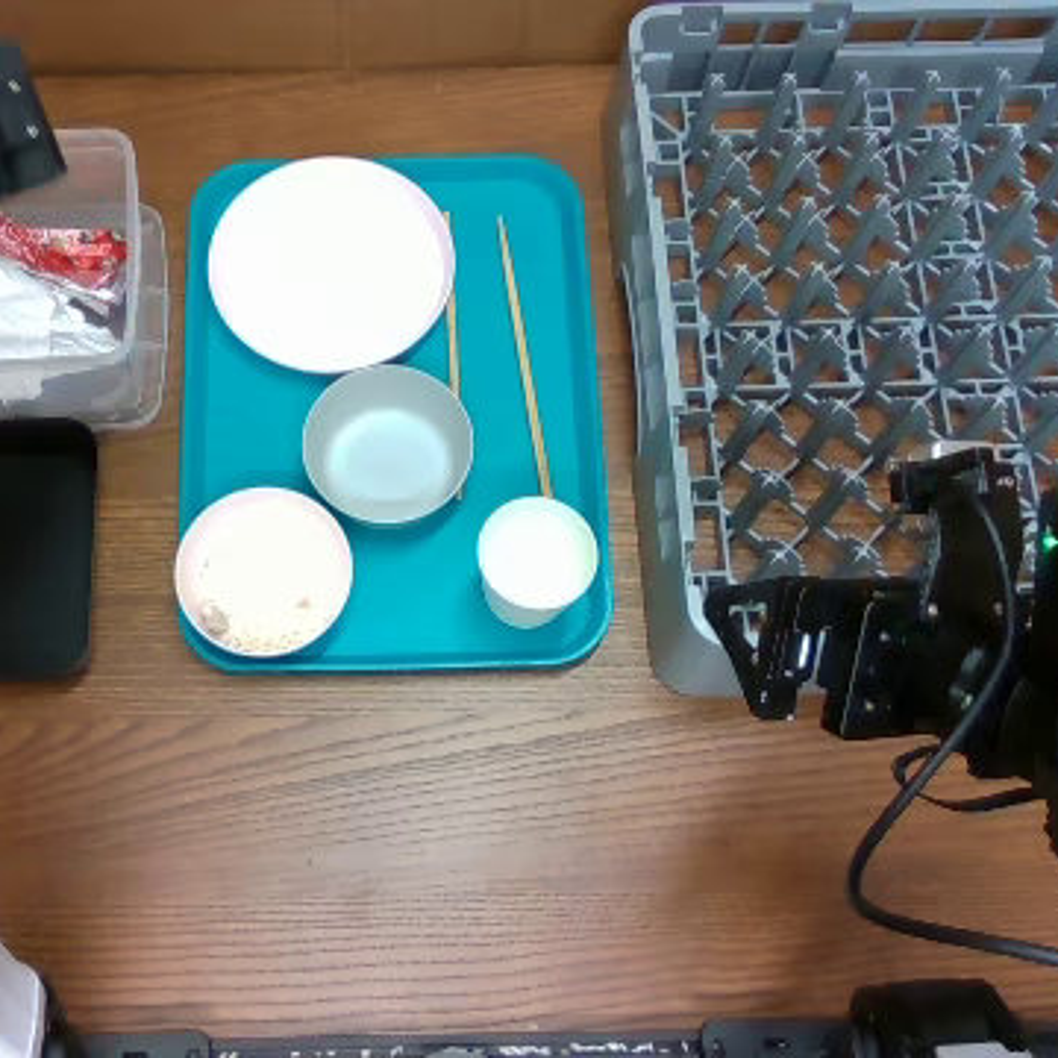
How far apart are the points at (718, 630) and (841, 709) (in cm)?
8.2
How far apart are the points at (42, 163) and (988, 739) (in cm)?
48.1
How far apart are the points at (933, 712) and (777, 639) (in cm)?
6.9
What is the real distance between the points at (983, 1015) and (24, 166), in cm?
63.0
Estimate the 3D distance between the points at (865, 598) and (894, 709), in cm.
5.5
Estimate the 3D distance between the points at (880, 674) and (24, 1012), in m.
0.439
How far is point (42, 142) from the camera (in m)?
0.613
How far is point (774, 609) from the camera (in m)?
0.586
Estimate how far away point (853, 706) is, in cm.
58.0
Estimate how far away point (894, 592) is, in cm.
58.5
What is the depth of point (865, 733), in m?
0.587
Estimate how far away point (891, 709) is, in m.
0.591
